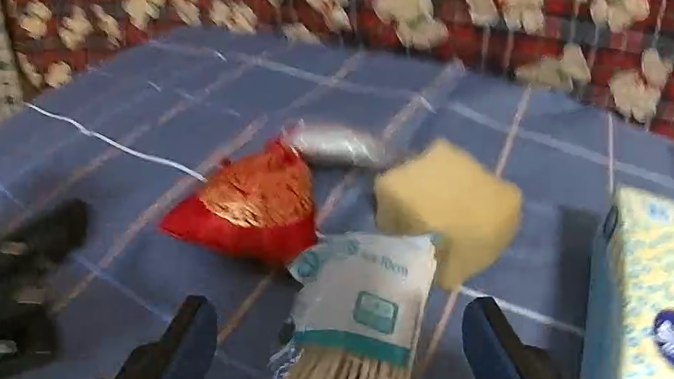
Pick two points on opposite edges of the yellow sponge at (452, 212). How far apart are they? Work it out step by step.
Real size ≈ 7.1 cm
Opposite edges: (401, 164), (498, 255)
Size in pixels = √((498 - 401)² + (255 - 164)²) = 133 px
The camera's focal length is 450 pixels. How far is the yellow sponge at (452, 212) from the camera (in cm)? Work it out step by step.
Distance = focal length × real size / size in pixels = 450 × 7.1 / 133 = 24.0 cm
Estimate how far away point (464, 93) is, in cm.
39.3
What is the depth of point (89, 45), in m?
0.674
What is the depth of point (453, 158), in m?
0.240
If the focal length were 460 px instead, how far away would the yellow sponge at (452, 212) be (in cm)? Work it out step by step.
Distance = focal length × real size / size in pixels = 460 × 7.1 / 133 = 24.6 cm
